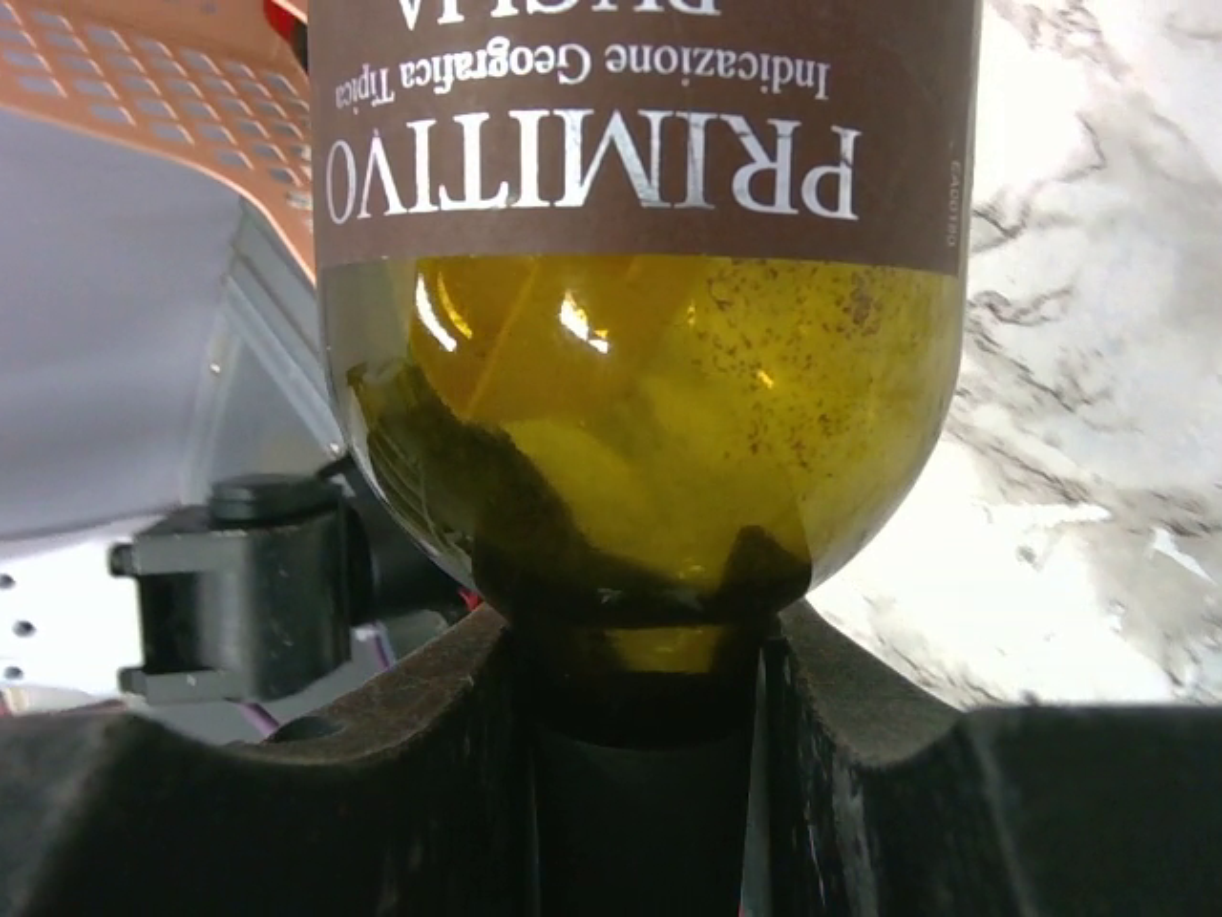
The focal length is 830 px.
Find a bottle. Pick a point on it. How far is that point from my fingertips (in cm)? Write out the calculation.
Where the fingertips would meet: pixel (658, 569), depth ≈ 14.9 cm
Bottle: pixel (640, 218), depth ≈ 8.0 cm
Ahead = object depth - fingertip depth = 8.0 - 14.9 = -6.9 cm
Right of the fingertips ≈ 0.1 cm
Down from the fingertips ≈ -4.3 cm
Distance = sqrt(ahead^2 + right^2 + down^2) = sqrt((-6.9)^2 + 0.1^2 + (-4.3)^2) = 8.1 cm
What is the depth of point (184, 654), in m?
0.31
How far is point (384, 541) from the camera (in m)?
0.38
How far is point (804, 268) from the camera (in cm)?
8.5
